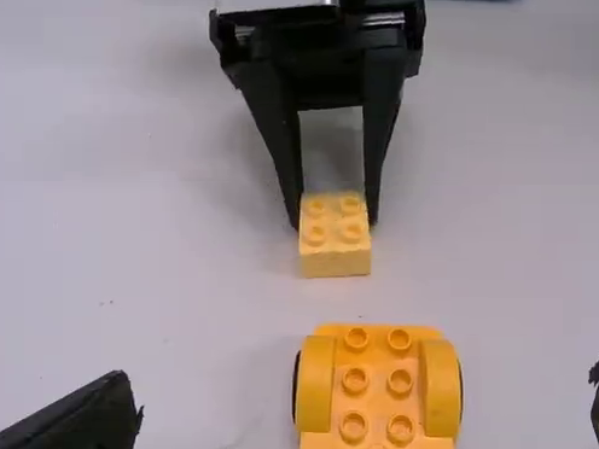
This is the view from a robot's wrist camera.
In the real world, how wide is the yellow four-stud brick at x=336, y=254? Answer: Approx. 3.2cm
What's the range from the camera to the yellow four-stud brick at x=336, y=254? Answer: Approx. 21.2cm
